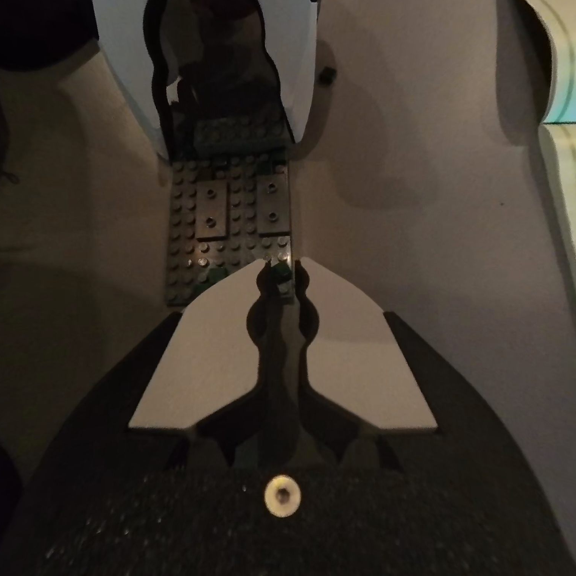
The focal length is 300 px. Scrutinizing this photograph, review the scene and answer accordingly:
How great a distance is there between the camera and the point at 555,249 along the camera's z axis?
6.12 inches

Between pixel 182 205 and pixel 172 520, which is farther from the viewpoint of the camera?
pixel 182 205

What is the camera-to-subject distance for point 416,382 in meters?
0.074

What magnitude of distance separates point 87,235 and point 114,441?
0.460 feet

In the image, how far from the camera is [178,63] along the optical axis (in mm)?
190

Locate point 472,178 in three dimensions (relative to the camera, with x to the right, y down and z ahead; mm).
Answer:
(100, -60, 166)

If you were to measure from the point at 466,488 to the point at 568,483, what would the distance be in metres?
0.124

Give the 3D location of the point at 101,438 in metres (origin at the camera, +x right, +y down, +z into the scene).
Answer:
(-0.038, 0.030, 0.061)

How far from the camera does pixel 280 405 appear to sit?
14.2cm

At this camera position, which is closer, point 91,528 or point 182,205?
point 91,528

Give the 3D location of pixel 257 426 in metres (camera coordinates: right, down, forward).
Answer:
(-0.008, 0.034, 0.076)

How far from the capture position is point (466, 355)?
0.145m

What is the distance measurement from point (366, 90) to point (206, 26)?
115mm

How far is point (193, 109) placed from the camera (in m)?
0.181

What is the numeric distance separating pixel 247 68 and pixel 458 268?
0.564 ft

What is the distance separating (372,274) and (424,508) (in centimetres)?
11.6

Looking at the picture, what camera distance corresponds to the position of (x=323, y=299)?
0.102m

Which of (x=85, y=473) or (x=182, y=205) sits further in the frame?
(x=182, y=205)

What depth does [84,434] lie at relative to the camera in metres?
0.062

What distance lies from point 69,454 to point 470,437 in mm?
79

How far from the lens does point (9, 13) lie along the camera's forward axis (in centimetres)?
17.9
